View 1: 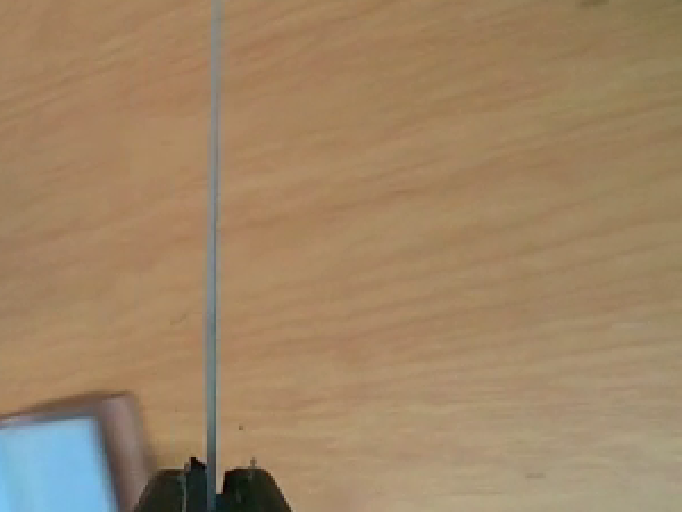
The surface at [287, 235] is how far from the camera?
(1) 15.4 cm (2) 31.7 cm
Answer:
(2)
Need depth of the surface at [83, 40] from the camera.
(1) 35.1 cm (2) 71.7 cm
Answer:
(1)
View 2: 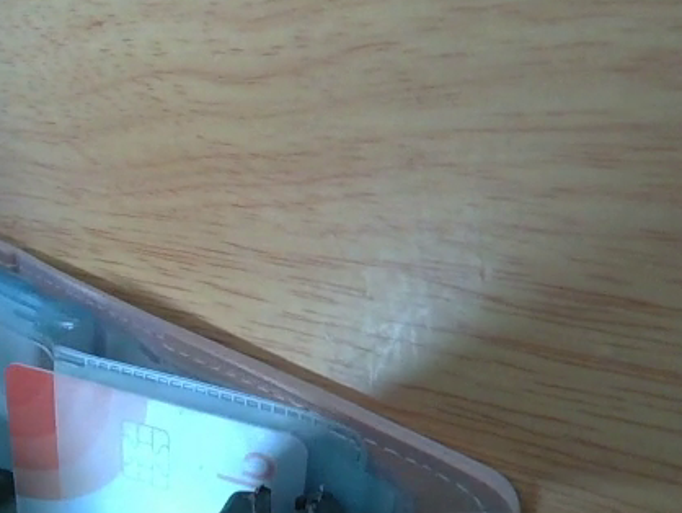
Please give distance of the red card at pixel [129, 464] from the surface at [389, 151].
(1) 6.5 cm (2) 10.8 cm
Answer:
(1)
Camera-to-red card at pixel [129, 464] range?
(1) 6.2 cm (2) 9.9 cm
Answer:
(2)
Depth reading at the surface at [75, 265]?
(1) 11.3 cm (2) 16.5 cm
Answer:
(1)
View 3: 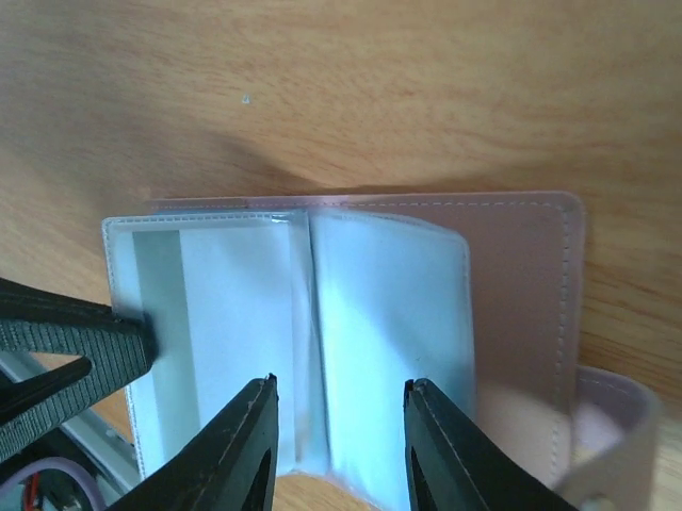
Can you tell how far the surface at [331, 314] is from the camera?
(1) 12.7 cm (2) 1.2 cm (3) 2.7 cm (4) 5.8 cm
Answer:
(1)
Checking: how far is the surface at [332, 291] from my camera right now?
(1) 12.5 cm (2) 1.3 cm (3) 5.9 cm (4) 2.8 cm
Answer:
(1)
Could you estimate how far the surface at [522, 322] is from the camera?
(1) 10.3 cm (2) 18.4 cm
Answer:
(1)
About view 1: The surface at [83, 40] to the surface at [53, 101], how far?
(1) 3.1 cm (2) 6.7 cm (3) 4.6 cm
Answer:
(1)
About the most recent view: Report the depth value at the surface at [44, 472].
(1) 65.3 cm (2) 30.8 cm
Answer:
(2)
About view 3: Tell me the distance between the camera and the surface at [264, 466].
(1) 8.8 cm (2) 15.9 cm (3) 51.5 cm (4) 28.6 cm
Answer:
(1)
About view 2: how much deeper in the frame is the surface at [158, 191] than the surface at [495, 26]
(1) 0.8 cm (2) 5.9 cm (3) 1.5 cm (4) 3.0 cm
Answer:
(4)
